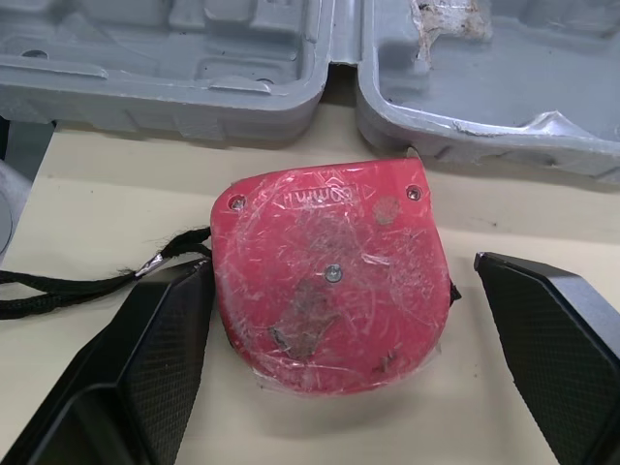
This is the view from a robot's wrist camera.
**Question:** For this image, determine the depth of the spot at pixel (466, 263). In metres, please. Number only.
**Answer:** 0.110

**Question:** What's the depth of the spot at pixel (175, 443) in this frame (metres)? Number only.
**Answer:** 0.071

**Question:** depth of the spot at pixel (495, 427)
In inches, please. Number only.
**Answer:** 3.8

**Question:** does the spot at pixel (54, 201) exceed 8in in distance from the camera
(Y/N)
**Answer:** N.

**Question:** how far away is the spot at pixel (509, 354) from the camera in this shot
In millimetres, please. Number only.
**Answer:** 88

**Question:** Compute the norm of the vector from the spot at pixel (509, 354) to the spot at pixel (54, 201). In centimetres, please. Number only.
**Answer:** 12.6

